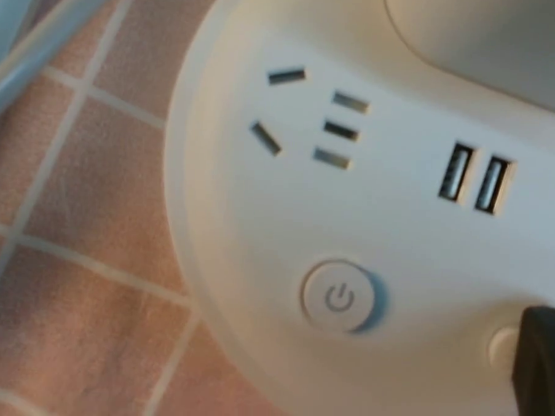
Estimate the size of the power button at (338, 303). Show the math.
Real size ≈ 1.5 cm
Opposite edges: (338, 261), (338, 332)
Size in pixels = 332 - 261 = 71 px
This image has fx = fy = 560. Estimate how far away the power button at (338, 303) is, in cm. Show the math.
Depth = focal length * real size / size in pixels = 560 * 1.5 / 71 = 11.8 cm
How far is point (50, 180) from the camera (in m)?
0.134
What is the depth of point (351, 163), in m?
0.116
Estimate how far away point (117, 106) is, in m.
0.135
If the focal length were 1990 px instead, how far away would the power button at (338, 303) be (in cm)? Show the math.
Depth = focal length * real size / size in pixels = 1990 * 1.5 / 71 = 42.0 cm
